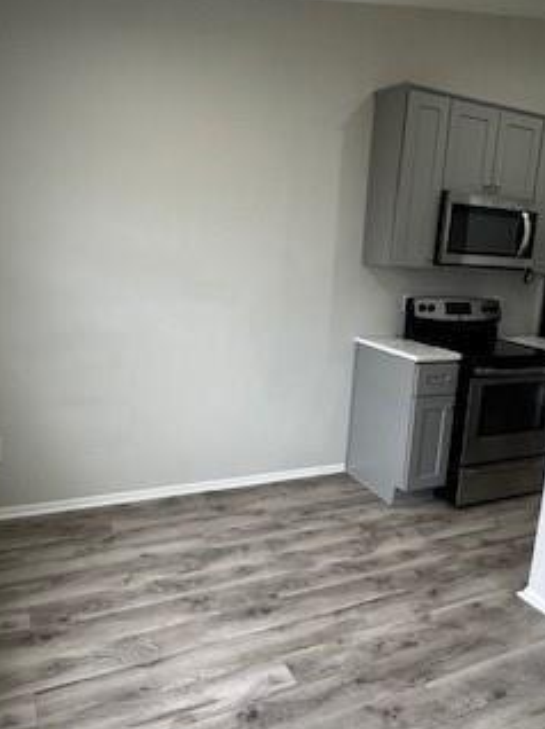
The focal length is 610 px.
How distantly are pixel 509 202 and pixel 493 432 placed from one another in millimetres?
1305

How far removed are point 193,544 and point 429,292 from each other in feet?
6.75

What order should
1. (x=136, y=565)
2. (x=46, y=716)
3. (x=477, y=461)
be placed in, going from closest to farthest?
1. (x=46, y=716)
2. (x=136, y=565)
3. (x=477, y=461)

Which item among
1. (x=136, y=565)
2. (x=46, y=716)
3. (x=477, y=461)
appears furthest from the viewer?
(x=477, y=461)

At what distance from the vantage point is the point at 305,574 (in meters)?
2.71

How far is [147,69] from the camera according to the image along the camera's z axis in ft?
9.55

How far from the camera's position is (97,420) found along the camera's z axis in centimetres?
320

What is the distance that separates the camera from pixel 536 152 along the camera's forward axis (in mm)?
3463

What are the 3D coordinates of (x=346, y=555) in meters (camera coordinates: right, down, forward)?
(0.36, 0.90, 2.87)

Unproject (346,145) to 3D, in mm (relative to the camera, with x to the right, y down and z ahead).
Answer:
(425, -1224, 3354)

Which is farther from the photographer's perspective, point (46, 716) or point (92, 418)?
point (92, 418)

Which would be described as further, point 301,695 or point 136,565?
point 136,565

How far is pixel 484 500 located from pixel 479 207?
5.44 feet

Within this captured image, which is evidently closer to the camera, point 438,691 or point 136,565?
point 438,691

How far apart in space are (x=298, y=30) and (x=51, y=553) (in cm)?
283

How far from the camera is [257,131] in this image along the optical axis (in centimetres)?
316

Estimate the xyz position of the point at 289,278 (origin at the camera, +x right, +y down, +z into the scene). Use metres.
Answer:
(0.11, -0.49, 3.41)

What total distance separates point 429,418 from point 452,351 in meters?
0.41

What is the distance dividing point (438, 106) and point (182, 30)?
1355 millimetres

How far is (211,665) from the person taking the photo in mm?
2139

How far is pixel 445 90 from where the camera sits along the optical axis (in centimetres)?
341

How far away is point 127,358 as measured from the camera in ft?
10.5

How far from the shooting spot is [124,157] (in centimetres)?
296
